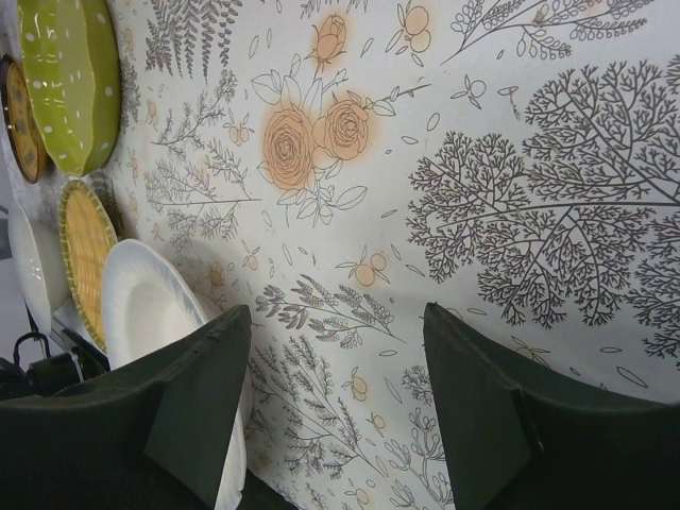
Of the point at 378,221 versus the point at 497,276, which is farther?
the point at 378,221

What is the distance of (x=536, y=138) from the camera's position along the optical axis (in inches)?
5.31

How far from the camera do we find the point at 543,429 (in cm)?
6.1

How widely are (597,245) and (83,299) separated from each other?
0.51 metres

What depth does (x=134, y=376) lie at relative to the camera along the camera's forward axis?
83mm

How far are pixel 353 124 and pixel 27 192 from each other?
66.7 centimetres

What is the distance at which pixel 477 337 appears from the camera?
10.8 cm

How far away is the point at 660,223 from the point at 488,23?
0.08 meters

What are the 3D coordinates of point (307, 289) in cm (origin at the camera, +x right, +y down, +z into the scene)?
(-1.8, 1.6, 22.7)

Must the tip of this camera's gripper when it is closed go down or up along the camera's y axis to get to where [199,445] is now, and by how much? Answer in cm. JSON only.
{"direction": "down", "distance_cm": 2.4}

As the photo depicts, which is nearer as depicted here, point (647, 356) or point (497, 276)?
point (647, 356)

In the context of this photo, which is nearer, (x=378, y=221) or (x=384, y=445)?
(x=378, y=221)

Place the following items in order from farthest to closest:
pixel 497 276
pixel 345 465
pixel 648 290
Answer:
1. pixel 345 465
2. pixel 497 276
3. pixel 648 290

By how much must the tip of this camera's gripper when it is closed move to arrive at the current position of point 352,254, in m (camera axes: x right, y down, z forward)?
(0.007, -0.022, 0.051)

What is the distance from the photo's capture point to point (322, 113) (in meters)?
0.20

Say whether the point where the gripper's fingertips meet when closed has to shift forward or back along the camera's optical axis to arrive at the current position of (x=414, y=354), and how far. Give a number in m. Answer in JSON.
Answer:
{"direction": "forward", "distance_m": 0.037}

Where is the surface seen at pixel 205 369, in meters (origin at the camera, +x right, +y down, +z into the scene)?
(-0.032, 0.026, 0.100)

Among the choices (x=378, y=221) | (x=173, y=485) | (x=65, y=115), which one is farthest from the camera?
(x=65, y=115)

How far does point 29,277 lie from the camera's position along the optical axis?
602 mm

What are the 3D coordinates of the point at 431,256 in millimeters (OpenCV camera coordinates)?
(37, -1, 170)

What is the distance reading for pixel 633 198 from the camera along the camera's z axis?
0.12m

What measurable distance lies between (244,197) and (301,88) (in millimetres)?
76

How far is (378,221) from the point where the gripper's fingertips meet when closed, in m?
0.05

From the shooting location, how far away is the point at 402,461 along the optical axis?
8.07 inches

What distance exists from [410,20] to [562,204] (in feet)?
0.29

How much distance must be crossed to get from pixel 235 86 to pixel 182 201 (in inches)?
4.10

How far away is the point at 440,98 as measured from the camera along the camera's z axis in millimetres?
154
